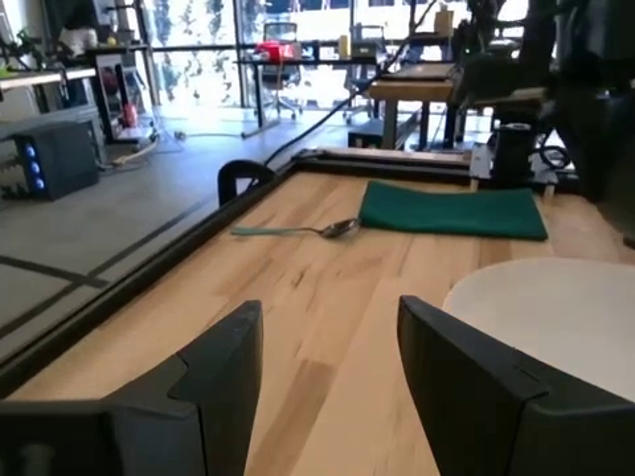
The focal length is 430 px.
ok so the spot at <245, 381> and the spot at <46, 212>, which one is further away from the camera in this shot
the spot at <46, 212>
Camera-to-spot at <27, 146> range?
~3.00 meters
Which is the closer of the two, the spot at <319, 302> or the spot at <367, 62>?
the spot at <319, 302>
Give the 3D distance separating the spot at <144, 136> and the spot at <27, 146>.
~1.57 meters
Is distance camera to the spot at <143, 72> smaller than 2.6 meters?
no
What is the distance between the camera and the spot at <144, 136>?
~4.50 meters
